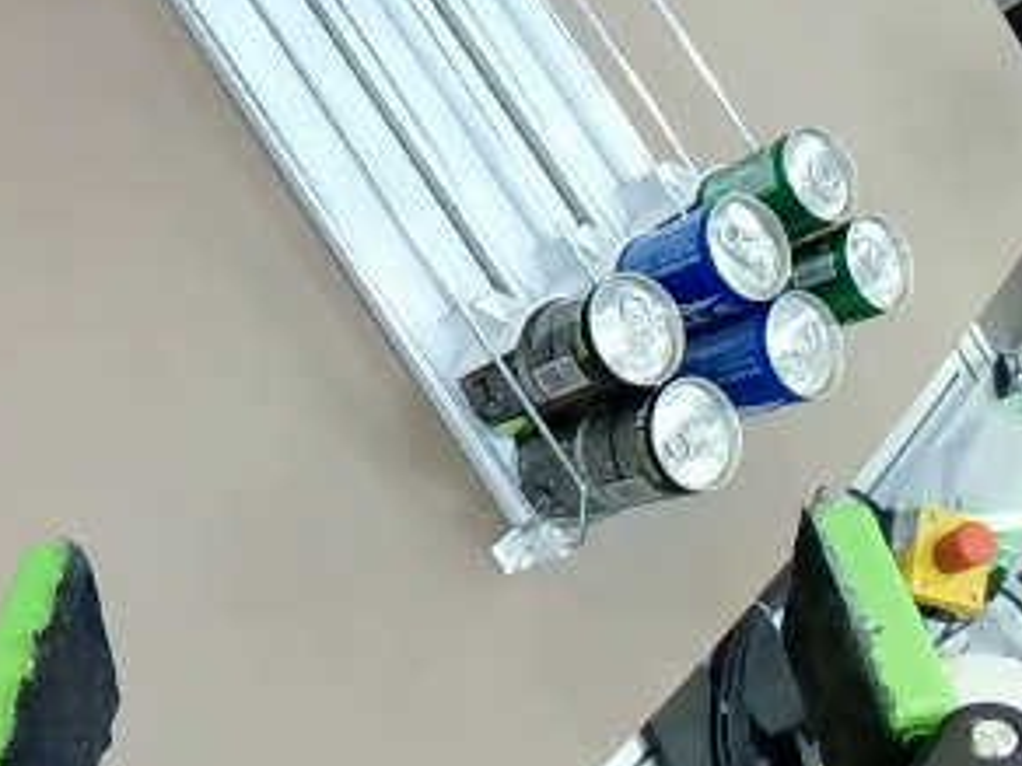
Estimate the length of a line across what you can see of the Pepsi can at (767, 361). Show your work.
True span ~ 4.5 cm
Edges: (748, 317), (786, 404)
Span in pixels = sqrt((786 - 748)**2 + (404 - 317)**2) = 95 px
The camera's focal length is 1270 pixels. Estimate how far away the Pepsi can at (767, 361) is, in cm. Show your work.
Depth = focal length * true span / span in pixels = 1270 * 4.5 / 95 = 60.2 cm
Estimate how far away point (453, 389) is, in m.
0.632
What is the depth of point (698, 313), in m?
0.592
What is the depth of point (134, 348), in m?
0.574
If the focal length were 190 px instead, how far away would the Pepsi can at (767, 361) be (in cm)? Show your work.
Depth = focal length * true span / span in pixels = 190 * 4.5 / 95 = 9.0 cm
